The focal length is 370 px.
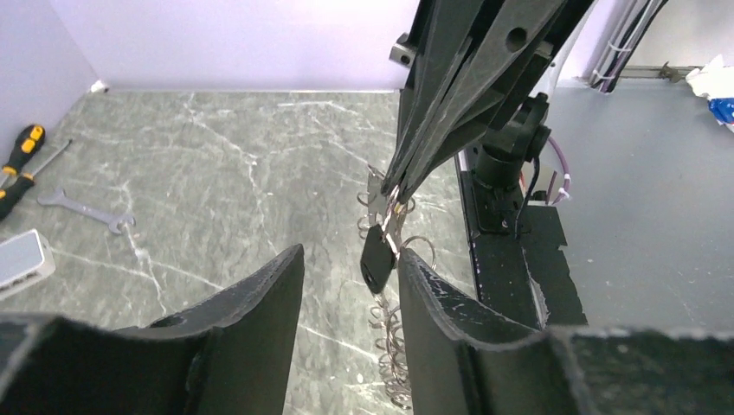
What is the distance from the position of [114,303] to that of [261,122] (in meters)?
0.363

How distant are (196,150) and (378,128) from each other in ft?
1.003

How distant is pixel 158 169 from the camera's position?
0.588 metres

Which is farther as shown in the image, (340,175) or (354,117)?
(354,117)

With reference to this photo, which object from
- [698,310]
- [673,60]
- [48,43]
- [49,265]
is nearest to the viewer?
[698,310]

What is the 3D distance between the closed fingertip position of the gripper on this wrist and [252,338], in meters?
0.073

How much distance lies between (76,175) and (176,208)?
0.194 meters

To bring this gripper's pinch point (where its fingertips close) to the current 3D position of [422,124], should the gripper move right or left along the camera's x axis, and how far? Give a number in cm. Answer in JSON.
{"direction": "right", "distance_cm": 3.0}

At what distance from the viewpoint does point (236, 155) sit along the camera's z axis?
60.7 cm

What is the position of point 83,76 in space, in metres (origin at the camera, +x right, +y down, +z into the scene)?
(-0.558, -0.263, 0.729)

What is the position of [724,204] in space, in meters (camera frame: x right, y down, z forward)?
(0.507, -0.008, 0.524)

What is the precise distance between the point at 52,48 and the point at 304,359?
0.718 meters

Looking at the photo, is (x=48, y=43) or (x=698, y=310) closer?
(x=698, y=310)

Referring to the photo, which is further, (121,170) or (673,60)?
(673,60)

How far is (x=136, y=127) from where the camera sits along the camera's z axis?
2.151 ft

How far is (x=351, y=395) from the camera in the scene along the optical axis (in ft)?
1.240

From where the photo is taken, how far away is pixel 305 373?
1.284ft

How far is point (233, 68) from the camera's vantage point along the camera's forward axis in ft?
2.441

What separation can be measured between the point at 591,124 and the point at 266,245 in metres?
0.575

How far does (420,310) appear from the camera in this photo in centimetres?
9.0

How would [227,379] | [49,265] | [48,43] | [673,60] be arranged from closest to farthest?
[227,379] → [49,265] → [48,43] → [673,60]

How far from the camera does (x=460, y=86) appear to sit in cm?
15.5

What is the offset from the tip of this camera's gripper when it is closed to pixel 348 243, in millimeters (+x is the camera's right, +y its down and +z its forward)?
(-17, 27, 345)

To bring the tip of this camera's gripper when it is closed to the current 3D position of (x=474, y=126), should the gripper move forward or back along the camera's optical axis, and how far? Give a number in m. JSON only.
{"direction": "forward", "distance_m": 0.054}

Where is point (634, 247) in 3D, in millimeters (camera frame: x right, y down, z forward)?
(348, 49, 480)

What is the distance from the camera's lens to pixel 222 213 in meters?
0.530

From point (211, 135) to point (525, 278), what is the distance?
539 mm
